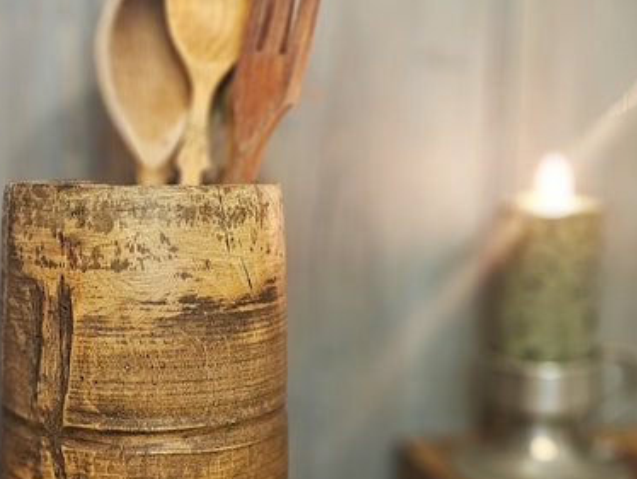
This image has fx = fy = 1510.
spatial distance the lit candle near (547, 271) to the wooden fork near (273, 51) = 16.5cm
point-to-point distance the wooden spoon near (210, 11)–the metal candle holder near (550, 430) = 23.2cm
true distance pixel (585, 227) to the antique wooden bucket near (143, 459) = 23.8cm
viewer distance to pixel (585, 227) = 64.0cm
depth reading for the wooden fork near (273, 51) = 56.5cm
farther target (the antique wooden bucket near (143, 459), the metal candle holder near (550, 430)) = the metal candle holder
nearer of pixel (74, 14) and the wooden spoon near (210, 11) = the wooden spoon near (210, 11)
